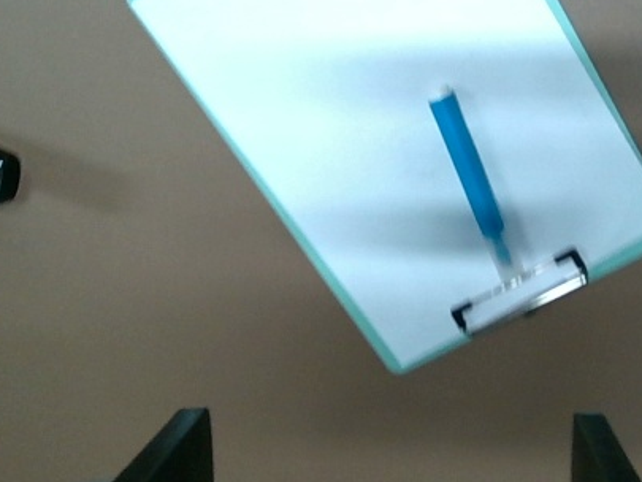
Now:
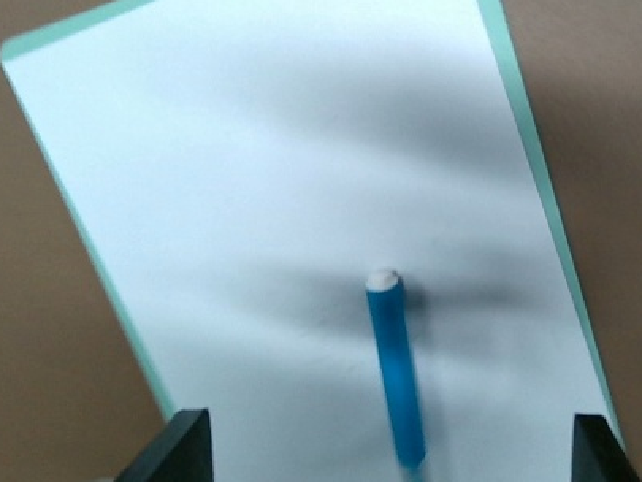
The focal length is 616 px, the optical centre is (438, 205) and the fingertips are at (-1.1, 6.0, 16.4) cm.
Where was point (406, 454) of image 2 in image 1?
[487, 227]
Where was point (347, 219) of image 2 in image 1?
[403, 54]
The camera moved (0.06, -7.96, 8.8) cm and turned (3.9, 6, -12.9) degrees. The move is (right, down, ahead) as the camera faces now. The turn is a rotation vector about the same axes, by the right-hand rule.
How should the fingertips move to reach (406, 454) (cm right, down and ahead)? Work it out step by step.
Match in image 1: (487, 227)
Lens distortion: small
Without the rotation = (487, 227) rotated by (-3.9, -6, 12.9) degrees = (412, 272)
Disparity in y = 272 - 454 = -182 px
Pixels from centre = 272 - 205 = 67 px
Depth = (focal length · move down - pixels from centre · move ahead) / disparity = (616 · (-7.96) - 67 · 8.8) / (-182) = (-4903.36 - 589.6) / (-182) = -5492.96 / (-182) = 30.2 cm
Right of the camera = (x - centre x) · depth / focal length = (406 - 438) · 30.2 / 616 = -1.6 cm
Down from the camera = (y - centre y) · depth / focal length = (454 - 205) · 30.2 / 616 = 12.2 cm
Offset = (right, down, depth) - fingertips = (-1.6, 12.2, 30.2) - (-1.1, 6.0, 16.4) = (-0.5, 6.2, 13.8) cm
Would closing now pinch that exact spot? no
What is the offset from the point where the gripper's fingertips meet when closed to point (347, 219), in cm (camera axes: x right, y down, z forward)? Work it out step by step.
Match in image 1: (403, 54)
Lens distortion: small
Without the rotation = (403, 54) rotated by (-3.9, -6, 12.9) degrees = (369, 85)
Disparity in y = 85 - 219 = -134 px
Pixels from centre = 85 - 205 = -120 px
Depth = (focal length · move down - pixels from centre · move ahead) / disparity = (616 · (-7.96) - (-120) · 8.8) / (-134) = (-4903.36 - (-1056)) / (-134) = -3847.36 / (-134) = 28.7 cm
Right of the camera = (x - centre x) · depth / focal length = (347 - 438) · 28.7 / 616 = -4.2 cm
Down from the camera = (y - centre y) · depth / focal length = (219 - 205) · 28.7 / 616 = 0.7 cm
Offset = (right, down, depth) - fingertips = (-4.2, 0.7, 28.7) - (-1.1, 6.0, 16.4) = (-3.1, -5.3, 12.3) cm
Would closing now pinch that exact spot? no
